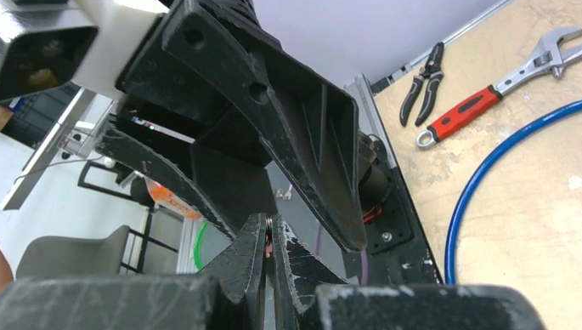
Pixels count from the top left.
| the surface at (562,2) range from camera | 55.0 cm |
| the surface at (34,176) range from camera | 97.7 cm |
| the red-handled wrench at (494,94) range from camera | 53.2 cm |
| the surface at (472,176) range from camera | 50.1 cm |
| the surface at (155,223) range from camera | 287.4 cm |
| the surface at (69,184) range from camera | 260.5 cm |
